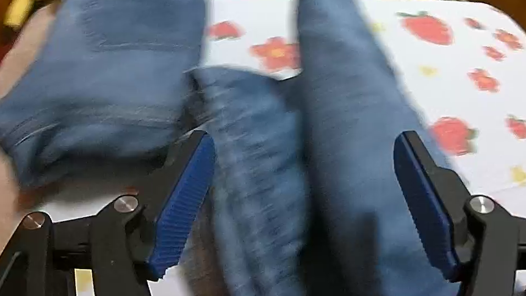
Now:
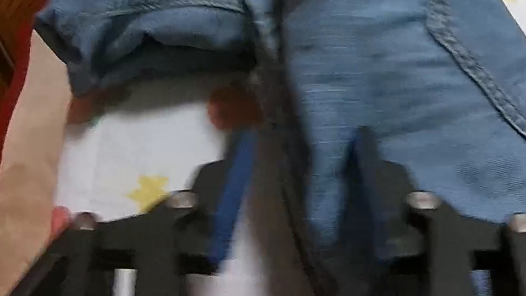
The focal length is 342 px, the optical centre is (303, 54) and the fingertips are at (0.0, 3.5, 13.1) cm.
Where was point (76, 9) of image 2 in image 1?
[12, 122]
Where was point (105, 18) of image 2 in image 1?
[35, 132]
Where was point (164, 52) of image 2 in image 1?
[83, 159]
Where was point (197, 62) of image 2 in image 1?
[113, 165]
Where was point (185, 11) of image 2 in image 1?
[97, 126]
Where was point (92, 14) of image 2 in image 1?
[24, 127]
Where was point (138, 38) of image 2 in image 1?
[61, 150]
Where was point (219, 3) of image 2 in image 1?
[125, 119]
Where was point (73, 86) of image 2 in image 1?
[18, 178]
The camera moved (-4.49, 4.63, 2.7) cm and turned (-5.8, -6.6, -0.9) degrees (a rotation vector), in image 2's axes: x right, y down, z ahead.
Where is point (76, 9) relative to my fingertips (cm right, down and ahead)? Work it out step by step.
Same point in image 1: (12, 122)
Lens distortion: too large to triangulate
Estimated depth ~ 14.8 cm
Right of the camera ~ -11.8 cm
Down from the camera ~ -2.4 cm
From the fingertips = (right, down, depth) - fingertips = (-11.8, -2.4, 14.8) - (0.0, 3.5, 13.1) = (-11.8, -5.9, 1.7) cm
Between the fingers? no
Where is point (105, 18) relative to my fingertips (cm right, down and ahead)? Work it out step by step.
Same point in image 1: (35, 132)
Lens distortion: too large to triangulate
Estimated depth ~ 15.1 cm
Right of the camera ~ -9.9 cm
Down from the camera ~ -1.8 cm
From the fingertips = (right, down, depth) - fingertips = (-9.9, -1.8, 15.1) - (0.0, 3.5, 13.1) = (-9.9, -5.3, 2.0) cm
Between the fingers? no
